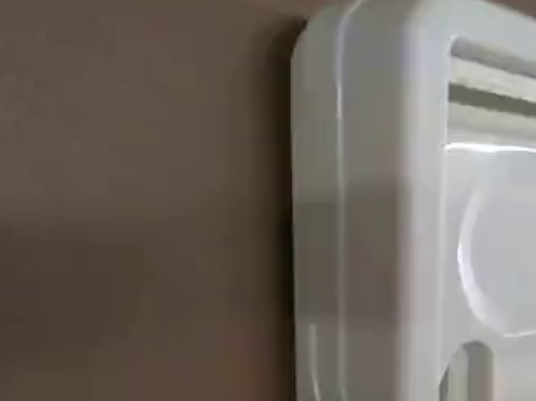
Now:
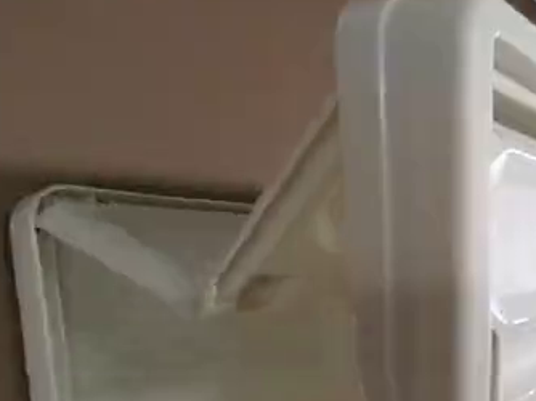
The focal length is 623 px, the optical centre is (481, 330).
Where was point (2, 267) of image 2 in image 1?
[271, 128]
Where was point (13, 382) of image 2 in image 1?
[272, 300]
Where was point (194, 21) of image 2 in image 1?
out of view
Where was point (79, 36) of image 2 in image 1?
out of view
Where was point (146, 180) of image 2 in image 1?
hidden
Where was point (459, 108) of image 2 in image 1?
moved
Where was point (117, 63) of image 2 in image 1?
out of view
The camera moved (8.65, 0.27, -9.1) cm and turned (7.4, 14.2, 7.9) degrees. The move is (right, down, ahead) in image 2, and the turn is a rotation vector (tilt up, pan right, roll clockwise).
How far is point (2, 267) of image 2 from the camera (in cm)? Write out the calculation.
In image 1: (271, 128)
Lens distortion: too large to triangulate
Estimated depth ≈ 23.6 cm
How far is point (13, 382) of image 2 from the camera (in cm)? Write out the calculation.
In image 1: (272, 300)
Lens distortion: too large to triangulate
Estimated depth ≈ 23.8 cm
